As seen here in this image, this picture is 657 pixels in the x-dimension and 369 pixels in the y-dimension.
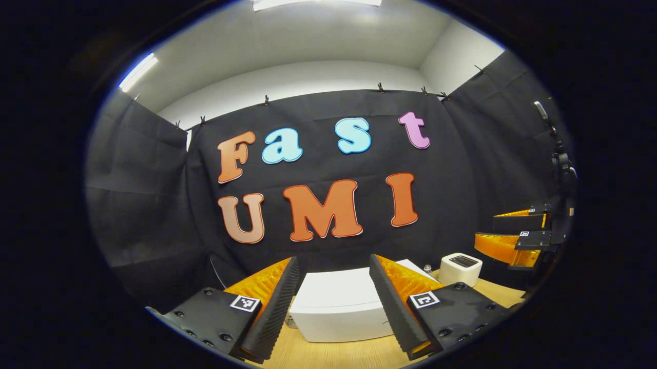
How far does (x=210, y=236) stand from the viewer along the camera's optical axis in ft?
2.639

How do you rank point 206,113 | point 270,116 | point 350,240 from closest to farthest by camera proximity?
point 350,240 < point 270,116 < point 206,113

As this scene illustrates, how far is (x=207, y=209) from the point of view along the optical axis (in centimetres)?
82.2

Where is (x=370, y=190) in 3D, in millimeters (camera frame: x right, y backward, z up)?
(201, -751, -17)

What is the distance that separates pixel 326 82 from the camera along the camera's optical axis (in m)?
1.056

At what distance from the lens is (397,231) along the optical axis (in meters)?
0.729

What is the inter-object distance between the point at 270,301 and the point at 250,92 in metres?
1.558

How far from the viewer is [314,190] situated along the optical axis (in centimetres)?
76.9

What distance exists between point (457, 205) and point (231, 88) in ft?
6.807

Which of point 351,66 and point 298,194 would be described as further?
point 351,66

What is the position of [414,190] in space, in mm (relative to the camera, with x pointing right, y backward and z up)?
(437, -743, -18)

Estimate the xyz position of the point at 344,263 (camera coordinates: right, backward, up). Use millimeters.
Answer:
(84, -745, -440)

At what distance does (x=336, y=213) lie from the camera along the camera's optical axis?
2.460ft

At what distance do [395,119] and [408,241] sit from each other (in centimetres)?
78.5

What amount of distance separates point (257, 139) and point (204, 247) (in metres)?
0.852

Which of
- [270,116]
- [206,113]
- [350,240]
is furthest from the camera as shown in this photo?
[206,113]

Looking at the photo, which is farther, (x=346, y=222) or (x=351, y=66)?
(x=351, y=66)

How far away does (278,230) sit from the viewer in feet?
2.530

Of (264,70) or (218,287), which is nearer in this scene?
(218,287)

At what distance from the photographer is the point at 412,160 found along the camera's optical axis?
77.2cm

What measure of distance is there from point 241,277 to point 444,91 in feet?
7.921

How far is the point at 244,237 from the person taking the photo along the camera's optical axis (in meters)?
0.785

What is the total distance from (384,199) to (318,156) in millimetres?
403
